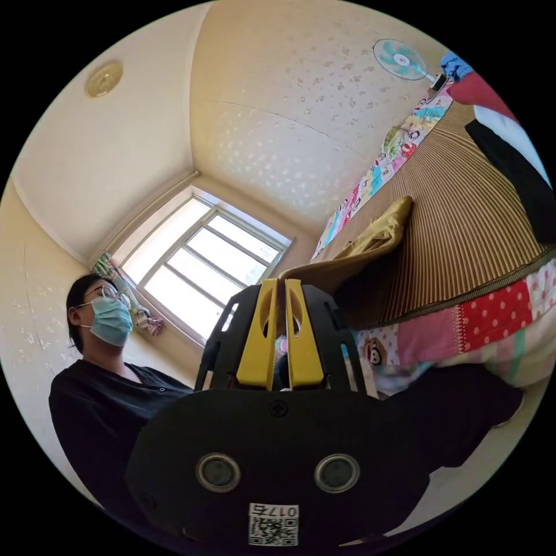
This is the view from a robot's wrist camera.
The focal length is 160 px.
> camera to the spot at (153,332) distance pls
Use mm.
1590mm
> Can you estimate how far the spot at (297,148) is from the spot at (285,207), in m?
0.913m
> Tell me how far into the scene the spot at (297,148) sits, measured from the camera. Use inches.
57.8in
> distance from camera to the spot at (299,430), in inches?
1.5in
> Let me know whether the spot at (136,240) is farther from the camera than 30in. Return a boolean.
true
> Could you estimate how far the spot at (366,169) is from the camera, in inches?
51.6in
